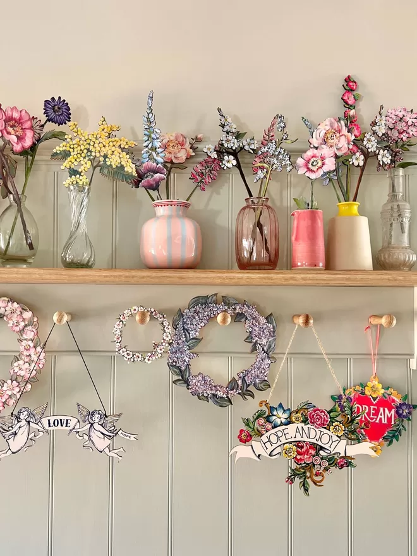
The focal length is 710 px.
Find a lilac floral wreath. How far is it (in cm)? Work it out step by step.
Position in the image: (191, 342)
Edge pixels: (174, 334), (270, 363)
Size in pixels = √((270 - 174)² + (363 - 334)²) = 100 px
True size ≈ 19.2 cm
Depth = focal length × true size / size in pixels = 710 × 19.2 / 100 = 136.3 cm
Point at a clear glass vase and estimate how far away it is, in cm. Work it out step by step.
Position in the image: (78, 232)
Edge pixels: (78, 268), (79, 186)
Size in pixels = √((79 - 78)² + (268 - 186)²) = 82 px
True size ≈ 15.1 cm
Depth = focal length × true size / size in pixels = 710 × 15.1 / 82 = 130.7 cm
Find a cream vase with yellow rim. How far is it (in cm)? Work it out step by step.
Position in the image: (349, 240)
Edge pixels: (347, 201), (349, 270)
Size in pixels = √((349 - 347)² + (270 - 201)²) = 69 px
True size ≈ 12.7 cm
Depth = focal length × true size / size in pixels = 710 × 12.7 / 69 = 130.7 cm
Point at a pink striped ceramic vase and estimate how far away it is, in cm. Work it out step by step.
Position in the image: (170, 237)
Edge pixels: (170, 200), (170, 268)
Size in pixels = 268 - 200 = 68 px
True size ≈ 12.3 cm
Depth = focal length × true size / size in pixels = 710 × 12.3 / 68 = 128.4 cm
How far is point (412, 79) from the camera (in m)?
1.393
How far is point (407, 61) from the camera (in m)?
1.395
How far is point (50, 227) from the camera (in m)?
1.369
